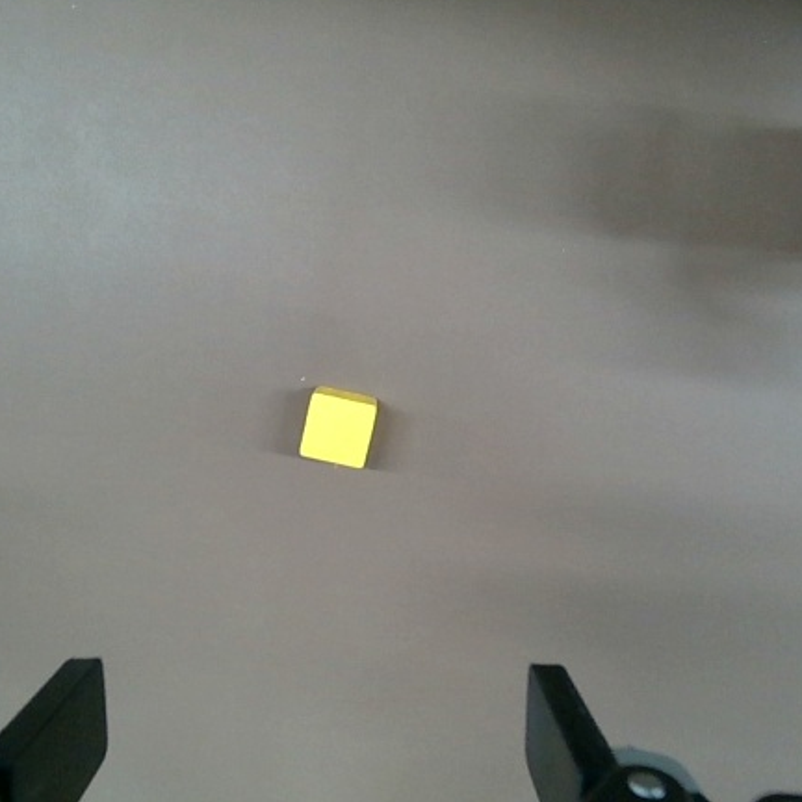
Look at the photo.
Q1. need width of the block near [338, 431]
Use inches.
A1. It measures about 2.1 inches.

Q2. Depth reading at the block near [338, 431], in inches?
A2. Depth: 21.1 inches.

